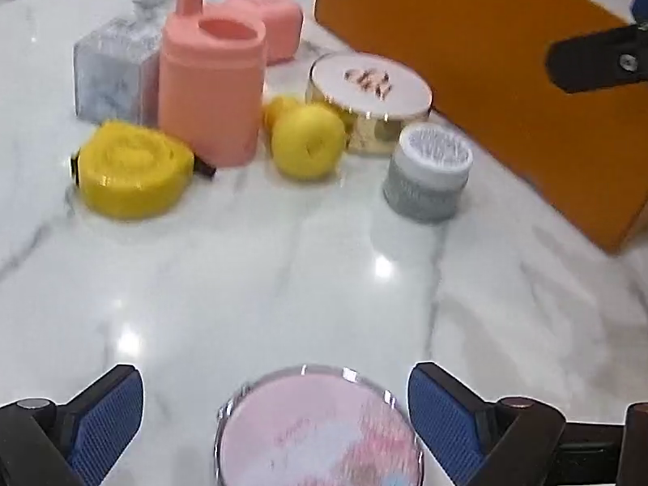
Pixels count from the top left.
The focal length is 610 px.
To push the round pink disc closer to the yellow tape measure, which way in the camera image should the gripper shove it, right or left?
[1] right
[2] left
[2]
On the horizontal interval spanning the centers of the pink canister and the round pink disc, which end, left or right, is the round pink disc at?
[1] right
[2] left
[1]
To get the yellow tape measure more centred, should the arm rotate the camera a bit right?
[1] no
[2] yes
[1]
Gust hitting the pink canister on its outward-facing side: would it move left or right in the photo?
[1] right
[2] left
[1]
